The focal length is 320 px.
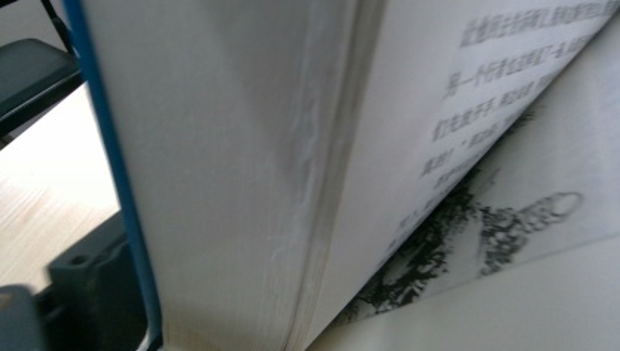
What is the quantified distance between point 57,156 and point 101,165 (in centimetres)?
6.0

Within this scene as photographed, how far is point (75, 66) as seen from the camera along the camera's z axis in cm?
95.6

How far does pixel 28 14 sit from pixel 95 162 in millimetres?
1088

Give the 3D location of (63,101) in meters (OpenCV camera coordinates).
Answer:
(-0.303, -0.090, 0.394)

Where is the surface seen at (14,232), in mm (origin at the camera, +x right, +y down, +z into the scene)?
(-258, 50, 280)

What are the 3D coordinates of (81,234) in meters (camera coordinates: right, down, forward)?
(-0.192, 0.049, 0.270)

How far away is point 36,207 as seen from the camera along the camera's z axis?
29.4 cm

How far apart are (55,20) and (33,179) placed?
98.1 centimetres

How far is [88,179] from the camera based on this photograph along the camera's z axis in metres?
0.308

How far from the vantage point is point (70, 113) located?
0.377 m

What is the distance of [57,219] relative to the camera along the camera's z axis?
28.3 centimetres

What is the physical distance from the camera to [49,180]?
0.313 meters

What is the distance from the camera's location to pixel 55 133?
1.176 ft

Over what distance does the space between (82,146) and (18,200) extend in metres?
0.073

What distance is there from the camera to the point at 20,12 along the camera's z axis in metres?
1.010

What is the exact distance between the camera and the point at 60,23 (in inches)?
39.53
